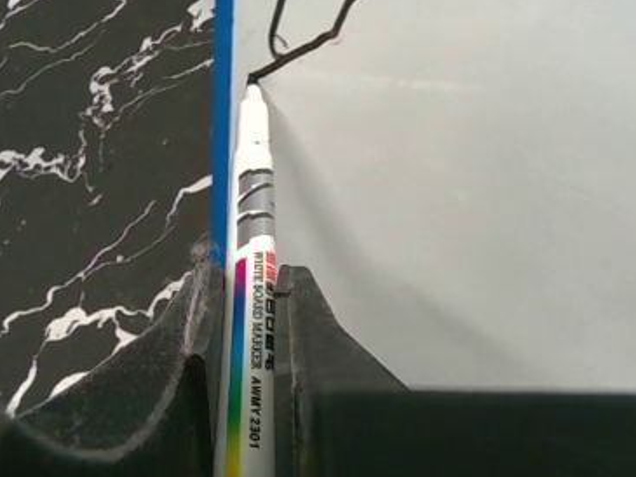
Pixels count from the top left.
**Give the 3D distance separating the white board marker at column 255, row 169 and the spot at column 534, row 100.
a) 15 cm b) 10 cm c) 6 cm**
c) 6 cm

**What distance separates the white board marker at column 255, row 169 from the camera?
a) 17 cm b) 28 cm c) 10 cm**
a) 17 cm

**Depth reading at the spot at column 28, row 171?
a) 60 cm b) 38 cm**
b) 38 cm

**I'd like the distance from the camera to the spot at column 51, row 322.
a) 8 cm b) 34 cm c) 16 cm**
b) 34 cm

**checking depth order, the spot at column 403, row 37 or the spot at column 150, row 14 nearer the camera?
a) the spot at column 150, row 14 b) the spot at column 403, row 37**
b) the spot at column 403, row 37

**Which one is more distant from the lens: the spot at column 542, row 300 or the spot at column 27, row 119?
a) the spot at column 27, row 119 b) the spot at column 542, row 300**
a) the spot at column 27, row 119

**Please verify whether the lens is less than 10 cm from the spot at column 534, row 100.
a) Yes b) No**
b) No

